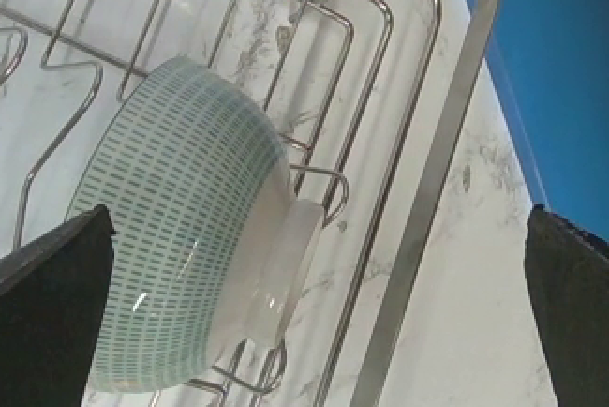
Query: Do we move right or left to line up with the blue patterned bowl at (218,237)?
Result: left
